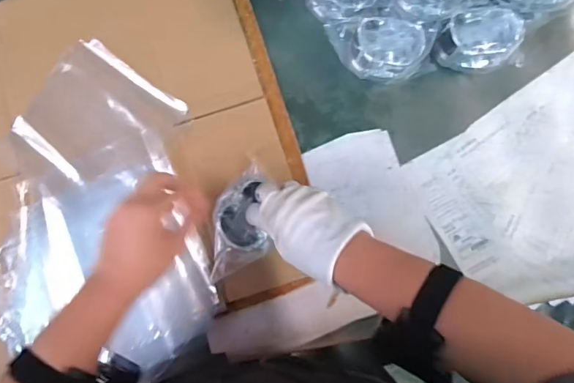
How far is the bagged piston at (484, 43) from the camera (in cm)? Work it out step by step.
Endpoints: (438, 39), (524, 39)
Physical span ≈ 11.1 cm
Span in the image = 524 − 438 = 86 px
Focal length ≈ 410 px
Distance from the camera = focal length × physical span / span in the image = 410 × 11.1 / 86 = 52.9 cm
